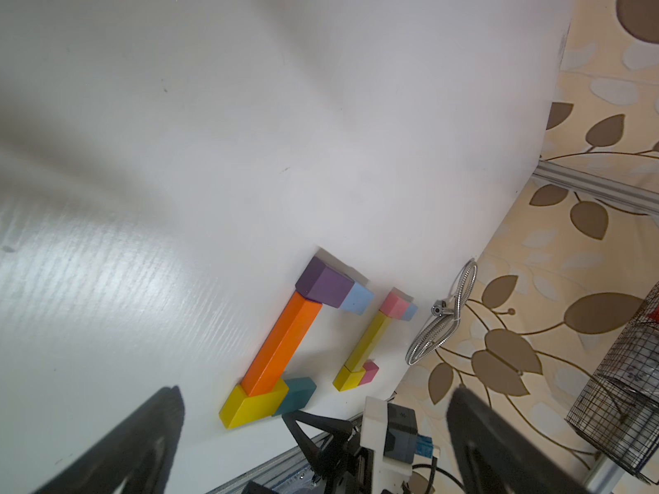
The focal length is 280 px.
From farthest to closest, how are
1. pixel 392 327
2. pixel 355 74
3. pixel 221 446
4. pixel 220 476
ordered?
pixel 392 327 > pixel 220 476 > pixel 221 446 > pixel 355 74

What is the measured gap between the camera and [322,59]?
148 millimetres

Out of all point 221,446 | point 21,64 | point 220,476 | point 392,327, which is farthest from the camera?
point 392,327

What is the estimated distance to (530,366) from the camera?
70.7cm

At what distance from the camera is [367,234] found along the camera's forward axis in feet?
0.88

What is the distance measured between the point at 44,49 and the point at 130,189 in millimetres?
47

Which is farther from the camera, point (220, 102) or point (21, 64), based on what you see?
point (220, 102)

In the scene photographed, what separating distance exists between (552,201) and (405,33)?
801mm

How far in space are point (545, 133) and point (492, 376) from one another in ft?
1.88

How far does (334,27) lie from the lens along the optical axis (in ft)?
0.48

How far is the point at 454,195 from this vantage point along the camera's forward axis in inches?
15.63

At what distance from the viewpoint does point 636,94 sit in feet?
1.60

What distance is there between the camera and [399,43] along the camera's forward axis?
7.27 inches

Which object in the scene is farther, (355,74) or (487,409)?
(355,74)

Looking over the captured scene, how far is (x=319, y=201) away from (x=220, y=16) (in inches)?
4.44

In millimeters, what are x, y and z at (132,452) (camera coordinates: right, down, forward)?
(-51, 49, 68)

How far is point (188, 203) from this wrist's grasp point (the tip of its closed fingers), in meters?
0.10

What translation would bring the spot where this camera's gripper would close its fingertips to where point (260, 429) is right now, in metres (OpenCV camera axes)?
(-0.071, 0.137, 0.202)

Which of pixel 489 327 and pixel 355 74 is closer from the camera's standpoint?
pixel 355 74

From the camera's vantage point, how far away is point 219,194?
0.460 feet

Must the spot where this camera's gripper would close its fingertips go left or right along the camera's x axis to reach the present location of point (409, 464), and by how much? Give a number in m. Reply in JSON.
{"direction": "right", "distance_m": 0.073}

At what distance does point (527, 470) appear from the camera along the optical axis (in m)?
0.06

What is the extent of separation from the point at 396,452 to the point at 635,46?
0.61 meters

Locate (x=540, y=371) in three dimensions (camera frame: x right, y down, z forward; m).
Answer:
(0.509, 0.282, 0.696)

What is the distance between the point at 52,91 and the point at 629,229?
0.99 m

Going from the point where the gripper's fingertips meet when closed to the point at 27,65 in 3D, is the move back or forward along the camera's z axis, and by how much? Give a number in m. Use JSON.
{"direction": "back", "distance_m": 0.017}

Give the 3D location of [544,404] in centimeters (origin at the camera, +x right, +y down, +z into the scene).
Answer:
(50.5, 34.7, 67.7)
